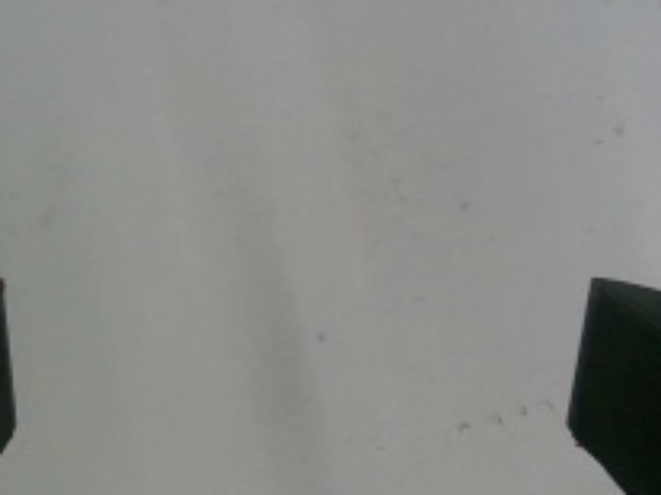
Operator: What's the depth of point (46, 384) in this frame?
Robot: 22.1 cm
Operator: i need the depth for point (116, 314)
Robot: 22.5 cm
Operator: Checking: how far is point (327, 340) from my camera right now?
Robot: 23.5 cm
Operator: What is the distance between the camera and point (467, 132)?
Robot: 24.3 cm
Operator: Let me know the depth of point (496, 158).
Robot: 24.4 cm
